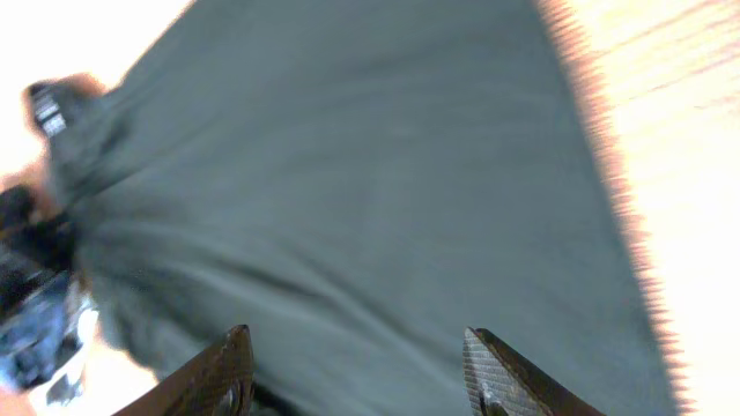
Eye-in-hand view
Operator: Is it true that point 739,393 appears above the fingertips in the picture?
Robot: no
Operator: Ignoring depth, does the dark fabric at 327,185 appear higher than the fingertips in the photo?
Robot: yes
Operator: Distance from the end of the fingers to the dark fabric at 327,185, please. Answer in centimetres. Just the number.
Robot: 20
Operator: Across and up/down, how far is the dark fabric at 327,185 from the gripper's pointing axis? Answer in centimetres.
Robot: left by 3, down by 3
